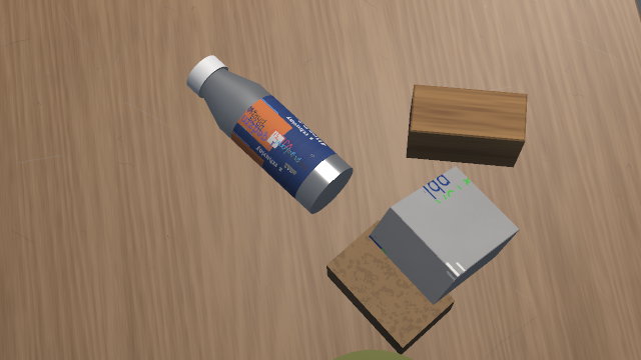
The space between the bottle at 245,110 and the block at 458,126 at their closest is 4 cm.
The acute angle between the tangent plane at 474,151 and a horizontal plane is 90 degrees.
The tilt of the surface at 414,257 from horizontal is 57 degrees.
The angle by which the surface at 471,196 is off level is 33 degrees.
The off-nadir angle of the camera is 18 degrees.
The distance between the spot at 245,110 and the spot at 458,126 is 15 cm.
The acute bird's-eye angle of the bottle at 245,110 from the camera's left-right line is 44 degrees.
